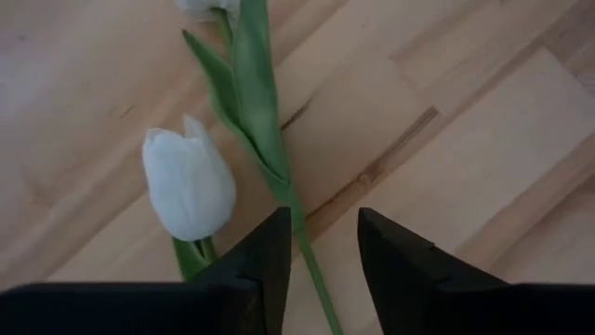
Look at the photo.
[request] Is the white tulip at (189,181) located at a straight-line distance of at most 9 cm from the gripper's fingertips?
[reply] yes
[request] Should the gripper go up or down in the frame to approach the green stem at (311,265)?
[reply] down
[request] Given that the green stem at (311,265) won't move, must the white tulip at (189,181) go left or right to reach it?
[reply] right
